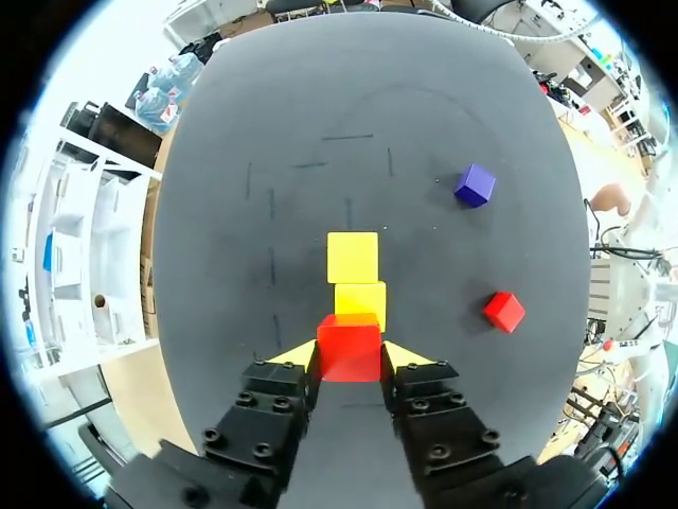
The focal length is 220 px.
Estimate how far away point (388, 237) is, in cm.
21.7
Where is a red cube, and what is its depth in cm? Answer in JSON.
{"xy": [350, 338], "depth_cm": 9.8}
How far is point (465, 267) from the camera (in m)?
0.210
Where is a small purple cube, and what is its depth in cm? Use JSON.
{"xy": [477, 185], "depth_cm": 18.3}
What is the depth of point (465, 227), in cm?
21.2
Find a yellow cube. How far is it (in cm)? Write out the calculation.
Location: (352, 297)
Edges: (335, 306), (386, 306)
Size in the image = 386 − 335 = 51 px
True size ≈ 3.0 cm
Depth = focal length × true size / size in the image = 220 × 3.0 / 51 = 12.9 cm
